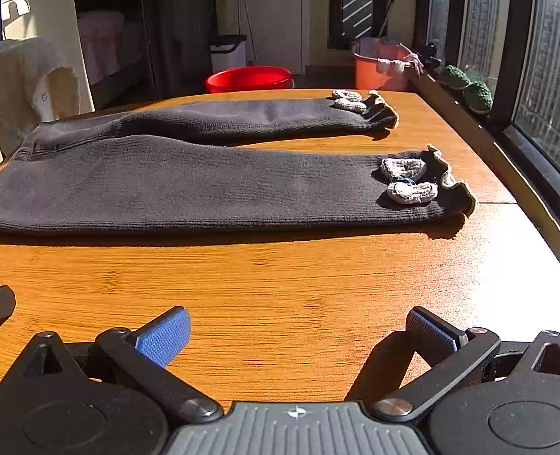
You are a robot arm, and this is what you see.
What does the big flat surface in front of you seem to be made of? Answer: Varnished wood
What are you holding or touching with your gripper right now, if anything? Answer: I'm not holding or touching anything.
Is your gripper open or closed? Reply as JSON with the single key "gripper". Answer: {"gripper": "open"}
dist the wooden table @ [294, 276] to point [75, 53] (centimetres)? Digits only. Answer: 102.3
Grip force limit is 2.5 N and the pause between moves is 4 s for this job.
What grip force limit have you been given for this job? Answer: 2.5 N
